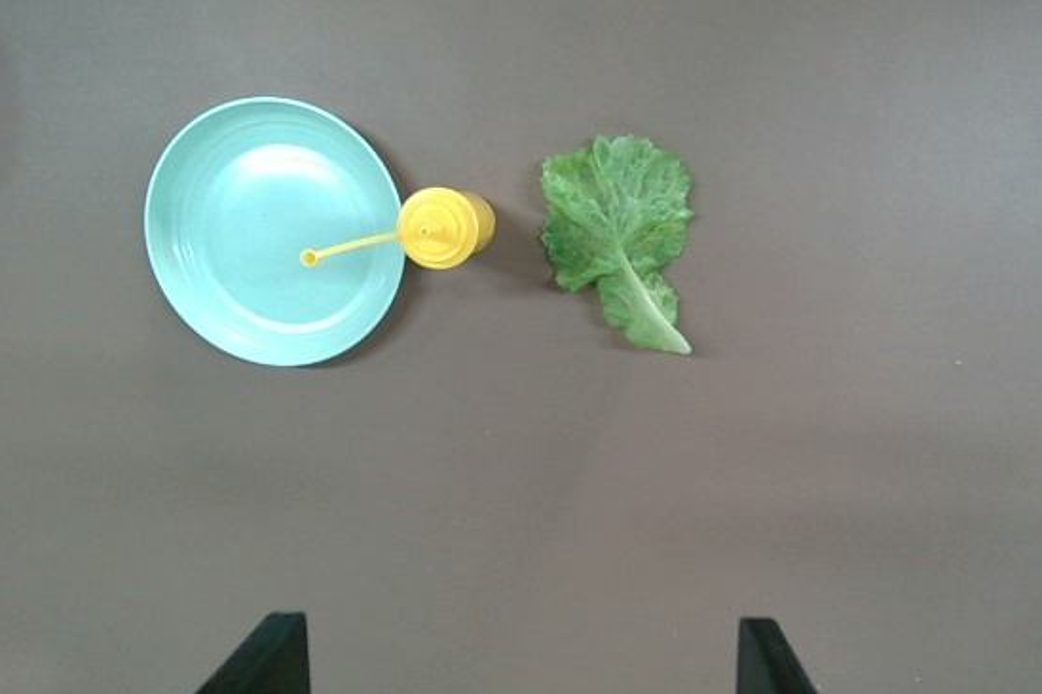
For the mint-green plate at <266, 179>, the stationary target, which direction must the green lettuce leaf at <617, 192> be moved horizontally in the image?

left

With fingers that open to 5 in, is the mint-green plate at <266, 179> too wide for the gripper to close around it? Yes or no?

yes

